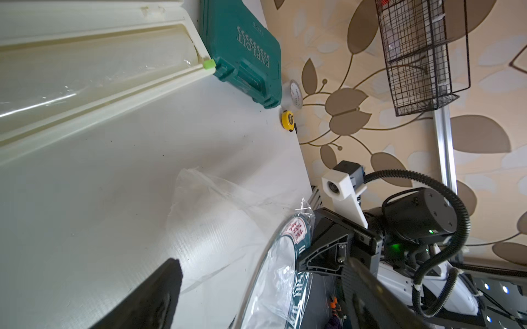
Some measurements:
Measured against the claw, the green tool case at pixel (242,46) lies left.
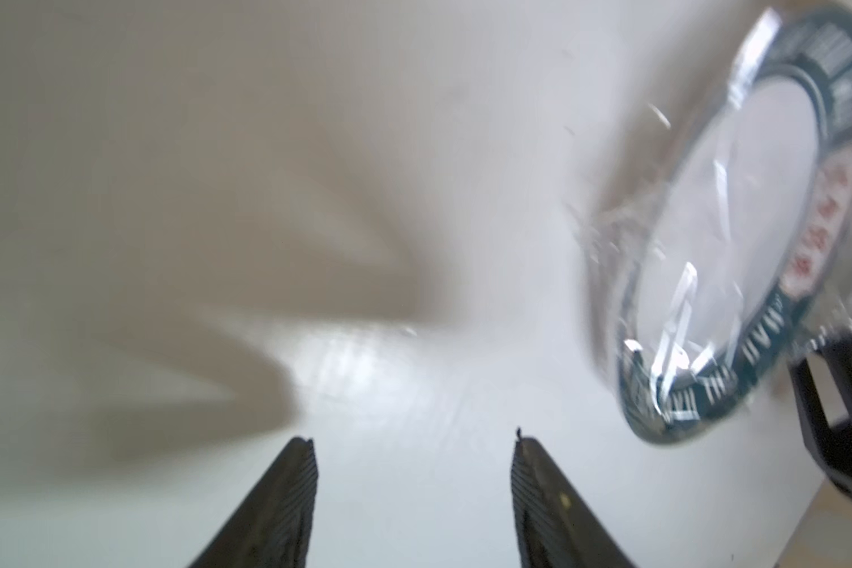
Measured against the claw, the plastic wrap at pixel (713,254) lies right.
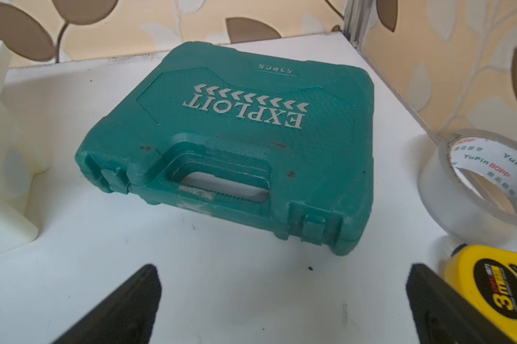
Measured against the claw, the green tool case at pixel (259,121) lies left.
